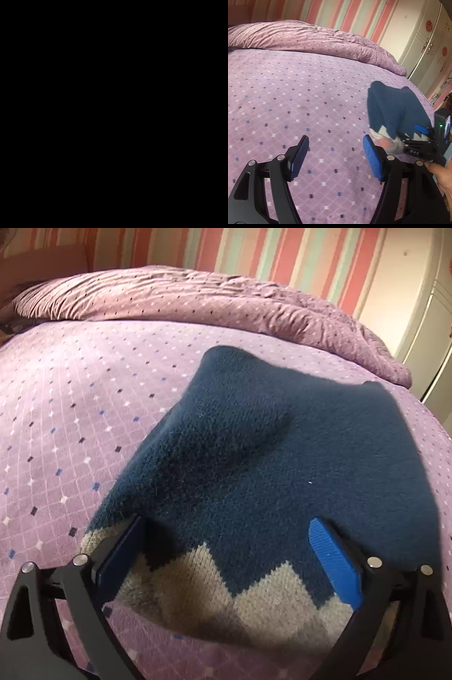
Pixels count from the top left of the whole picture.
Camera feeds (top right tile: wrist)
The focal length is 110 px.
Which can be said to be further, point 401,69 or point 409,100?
point 401,69

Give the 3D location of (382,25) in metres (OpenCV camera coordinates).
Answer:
(0.726, -1.413, 1.215)

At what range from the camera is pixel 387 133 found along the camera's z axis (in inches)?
10.32

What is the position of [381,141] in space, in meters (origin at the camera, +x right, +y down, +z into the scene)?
(0.111, 0.080, 0.262)

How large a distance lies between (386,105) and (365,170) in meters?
0.203

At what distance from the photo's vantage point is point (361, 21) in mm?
1157

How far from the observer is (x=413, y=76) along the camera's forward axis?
135.1 centimetres

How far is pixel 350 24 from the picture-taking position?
3.895 ft

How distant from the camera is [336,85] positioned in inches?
16.28

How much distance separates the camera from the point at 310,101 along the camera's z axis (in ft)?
1.000

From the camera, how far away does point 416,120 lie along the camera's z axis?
29.1 centimetres

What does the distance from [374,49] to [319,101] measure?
887 millimetres

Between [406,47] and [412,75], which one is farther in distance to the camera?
[412,75]

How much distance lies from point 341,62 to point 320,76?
0.250m

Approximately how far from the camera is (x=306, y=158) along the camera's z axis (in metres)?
0.194

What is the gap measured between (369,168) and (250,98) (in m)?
0.380

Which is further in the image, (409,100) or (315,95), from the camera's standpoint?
(409,100)
